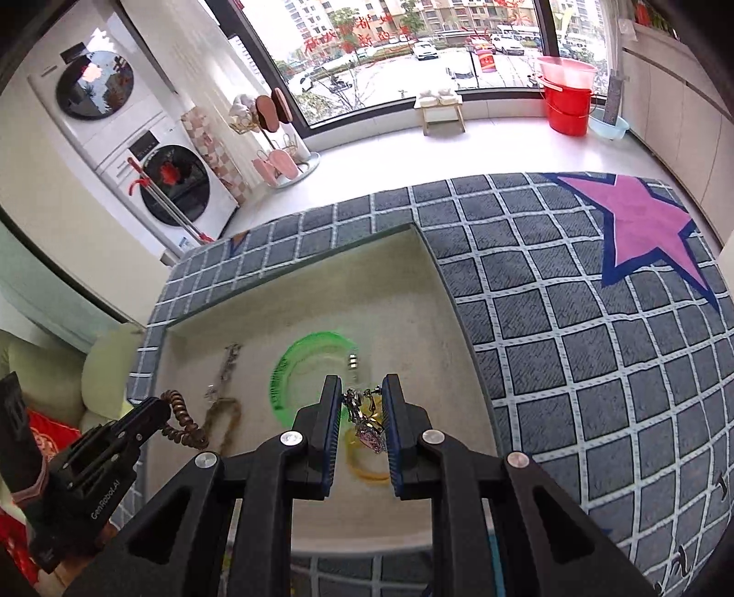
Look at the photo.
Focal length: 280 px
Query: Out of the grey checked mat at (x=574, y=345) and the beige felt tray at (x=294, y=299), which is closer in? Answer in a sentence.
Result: Weighing the grey checked mat at (x=574, y=345) against the beige felt tray at (x=294, y=299) for camera distance, the nearer is the grey checked mat.
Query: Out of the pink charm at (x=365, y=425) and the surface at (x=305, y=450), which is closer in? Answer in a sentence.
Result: Weighing the pink charm at (x=365, y=425) against the surface at (x=305, y=450) for camera distance, the nearer is the surface at (x=305, y=450).
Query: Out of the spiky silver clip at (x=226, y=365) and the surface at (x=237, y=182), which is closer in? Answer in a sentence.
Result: Weighing the spiky silver clip at (x=226, y=365) against the surface at (x=237, y=182) for camera distance, the nearer is the spiky silver clip at (x=226, y=365).
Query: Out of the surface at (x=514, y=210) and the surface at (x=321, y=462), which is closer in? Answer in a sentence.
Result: Weighing the surface at (x=514, y=210) against the surface at (x=321, y=462) for camera distance, the nearer is the surface at (x=321, y=462).
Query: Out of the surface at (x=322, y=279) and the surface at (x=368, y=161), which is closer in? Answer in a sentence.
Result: Weighing the surface at (x=322, y=279) against the surface at (x=368, y=161) for camera distance, the nearer is the surface at (x=322, y=279).
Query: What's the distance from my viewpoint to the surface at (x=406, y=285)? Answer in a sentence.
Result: In this image, the depth of the surface at (x=406, y=285) is roughly 0.218m.
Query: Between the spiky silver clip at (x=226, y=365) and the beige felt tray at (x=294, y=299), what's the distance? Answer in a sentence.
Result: The straight-line distance between the spiky silver clip at (x=226, y=365) and the beige felt tray at (x=294, y=299) is 0.090m.
